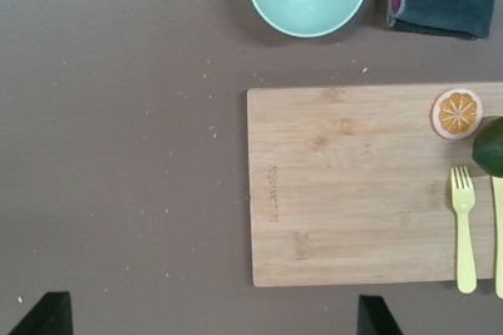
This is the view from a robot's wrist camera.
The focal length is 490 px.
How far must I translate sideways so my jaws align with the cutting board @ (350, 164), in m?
I'd say 0.127 m right.

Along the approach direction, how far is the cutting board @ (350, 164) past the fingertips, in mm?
About 386 mm, forward only.

